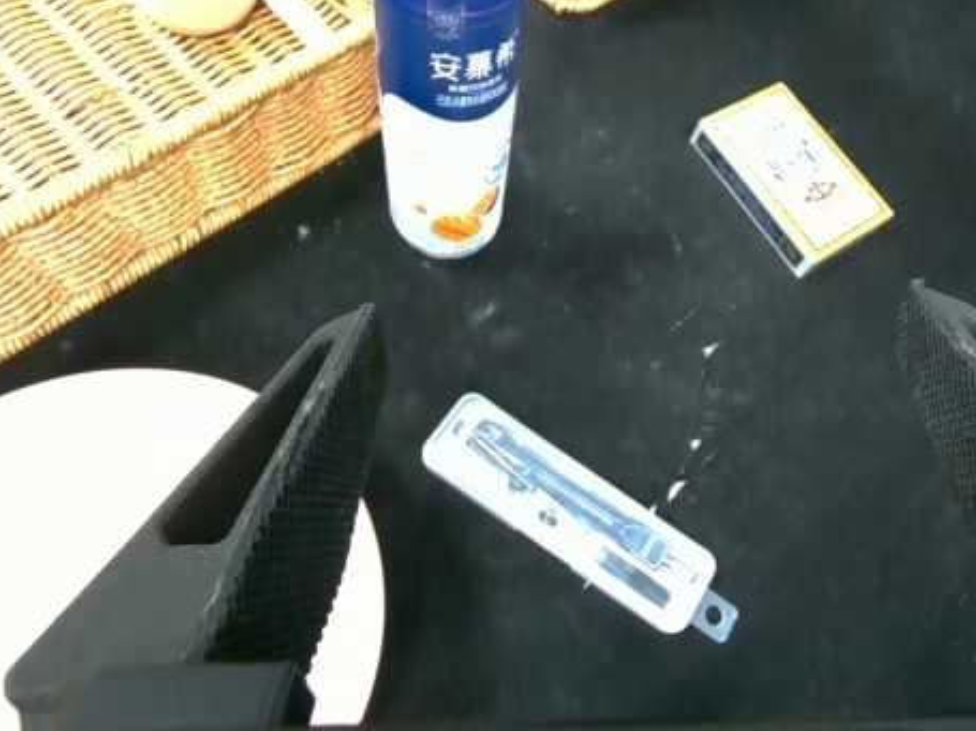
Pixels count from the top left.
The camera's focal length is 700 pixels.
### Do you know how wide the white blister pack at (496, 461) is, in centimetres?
3.6cm

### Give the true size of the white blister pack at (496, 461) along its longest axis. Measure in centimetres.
14.5cm

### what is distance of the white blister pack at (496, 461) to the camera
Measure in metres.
0.280m

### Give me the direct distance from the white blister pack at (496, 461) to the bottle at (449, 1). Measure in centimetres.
16.8cm

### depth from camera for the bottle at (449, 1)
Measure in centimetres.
19.0cm

